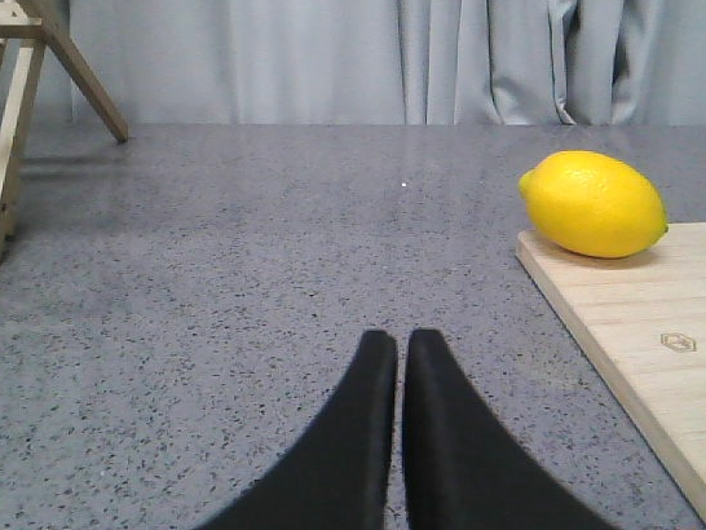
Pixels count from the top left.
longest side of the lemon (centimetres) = 9.0
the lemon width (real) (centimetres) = 6.2
